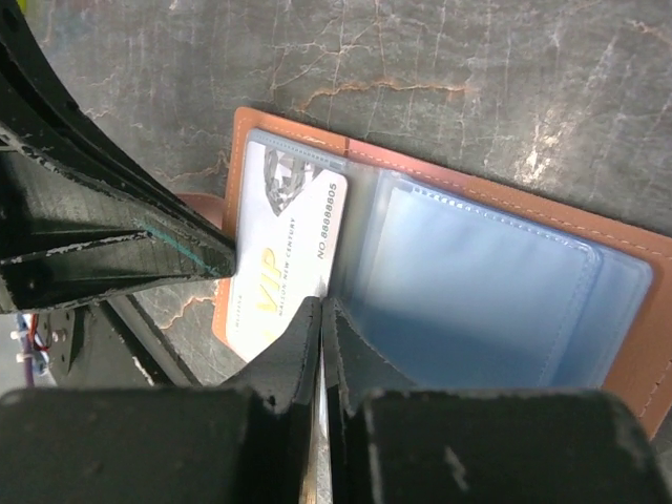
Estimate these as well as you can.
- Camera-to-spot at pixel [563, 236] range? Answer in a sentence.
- The distance from the camera to the spot at pixel [563, 236] is 10.6 cm.
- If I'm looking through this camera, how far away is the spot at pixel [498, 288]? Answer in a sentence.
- The spot at pixel [498, 288] lies at roughly 11.6 cm from the camera.
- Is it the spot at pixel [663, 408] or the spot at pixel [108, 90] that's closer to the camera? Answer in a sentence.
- Between the spot at pixel [663, 408] and the spot at pixel [108, 90], the one more in the foreground is the spot at pixel [663, 408].
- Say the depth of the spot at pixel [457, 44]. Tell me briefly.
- The spot at pixel [457, 44] sits 12.3 cm from the camera.
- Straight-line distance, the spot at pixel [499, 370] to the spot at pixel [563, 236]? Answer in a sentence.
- The direct distance between the spot at pixel [499, 370] and the spot at pixel [563, 236] works out to 3.8 cm.
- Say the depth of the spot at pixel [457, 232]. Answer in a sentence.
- The distance from the camera to the spot at pixel [457, 232] is 12.3 cm.
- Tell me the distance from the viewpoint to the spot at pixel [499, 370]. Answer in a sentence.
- Relative to the camera, the spot at pixel [499, 370] sits at a depth of 11.8 cm.
